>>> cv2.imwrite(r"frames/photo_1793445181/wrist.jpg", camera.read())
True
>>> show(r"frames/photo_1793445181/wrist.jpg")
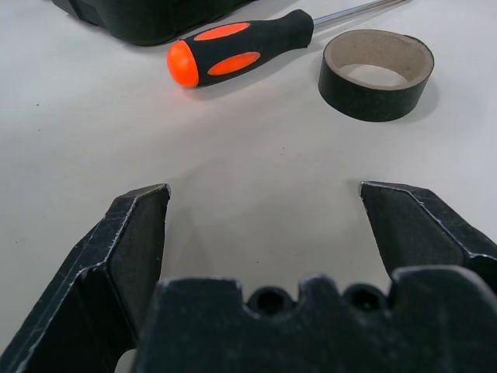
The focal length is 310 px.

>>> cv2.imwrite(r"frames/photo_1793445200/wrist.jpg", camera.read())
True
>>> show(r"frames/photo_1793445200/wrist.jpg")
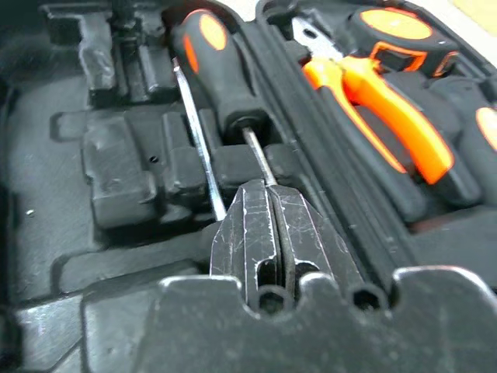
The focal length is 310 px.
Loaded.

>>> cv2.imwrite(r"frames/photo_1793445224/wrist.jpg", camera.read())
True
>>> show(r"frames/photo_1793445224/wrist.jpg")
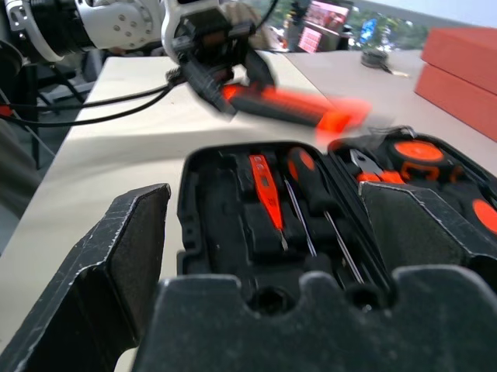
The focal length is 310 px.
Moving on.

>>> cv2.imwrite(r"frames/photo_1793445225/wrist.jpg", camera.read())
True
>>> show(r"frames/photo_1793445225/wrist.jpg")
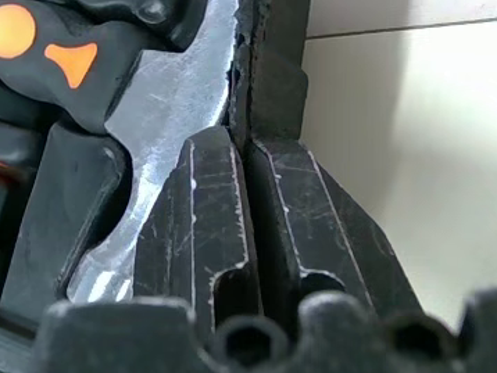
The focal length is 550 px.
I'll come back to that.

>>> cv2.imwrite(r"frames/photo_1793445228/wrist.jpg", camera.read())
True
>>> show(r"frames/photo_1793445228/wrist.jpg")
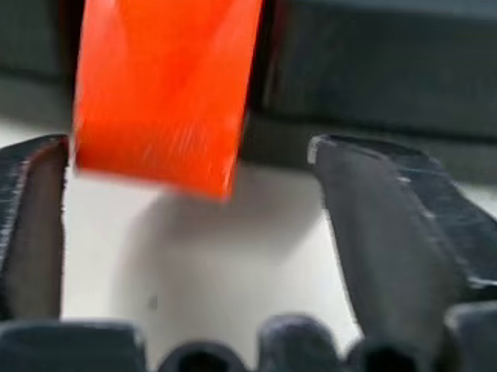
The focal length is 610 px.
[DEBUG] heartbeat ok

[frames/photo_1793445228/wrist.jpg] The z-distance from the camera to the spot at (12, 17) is 9 cm.
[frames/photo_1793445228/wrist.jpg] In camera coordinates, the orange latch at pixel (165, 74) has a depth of 9 cm.
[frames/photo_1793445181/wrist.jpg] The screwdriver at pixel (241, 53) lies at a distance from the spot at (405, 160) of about 9 cm.
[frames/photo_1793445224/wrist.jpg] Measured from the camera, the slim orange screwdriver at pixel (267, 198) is 26 cm away.
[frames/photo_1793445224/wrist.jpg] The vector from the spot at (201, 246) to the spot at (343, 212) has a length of 12 cm.
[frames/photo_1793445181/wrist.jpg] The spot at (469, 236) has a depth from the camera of 6 cm.
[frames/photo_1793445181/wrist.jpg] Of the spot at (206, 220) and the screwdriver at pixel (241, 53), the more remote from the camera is the screwdriver at pixel (241, 53).
